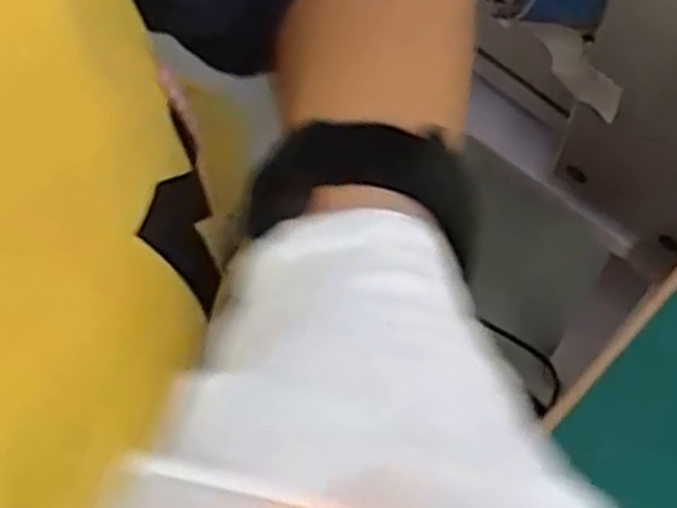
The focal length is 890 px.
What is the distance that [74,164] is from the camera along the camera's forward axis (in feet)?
0.647

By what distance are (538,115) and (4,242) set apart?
43.9 cm

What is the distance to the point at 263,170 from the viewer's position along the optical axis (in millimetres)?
236

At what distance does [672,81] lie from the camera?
1.334 ft

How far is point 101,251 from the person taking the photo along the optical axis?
0.204 m

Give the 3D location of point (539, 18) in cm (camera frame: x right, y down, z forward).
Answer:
(10.7, -12.5, 45.6)

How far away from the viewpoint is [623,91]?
434mm

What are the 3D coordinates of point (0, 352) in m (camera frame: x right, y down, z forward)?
(-0.072, 0.020, 0.199)

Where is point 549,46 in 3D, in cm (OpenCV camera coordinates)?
(11.9, -11.7, 48.5)

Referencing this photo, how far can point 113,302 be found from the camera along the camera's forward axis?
207 mm

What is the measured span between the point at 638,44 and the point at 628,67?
0.013 meters

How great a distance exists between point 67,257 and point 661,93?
0.315 metres

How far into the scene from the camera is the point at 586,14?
0.441 m

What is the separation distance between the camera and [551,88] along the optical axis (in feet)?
1.729

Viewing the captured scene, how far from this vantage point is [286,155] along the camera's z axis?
23.5 cm
